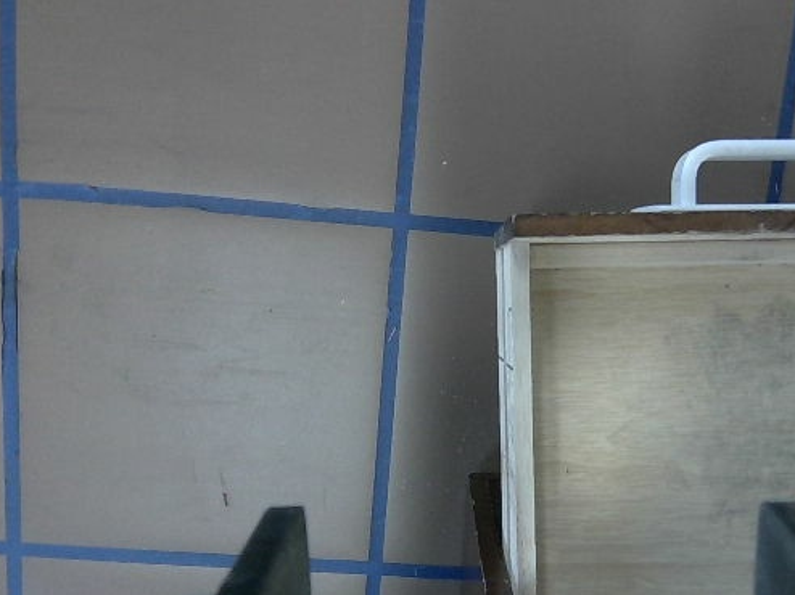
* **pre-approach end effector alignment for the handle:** 11.8 centimeters right, 8.0 centimeters up
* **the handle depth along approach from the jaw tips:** 20.7 centimeters
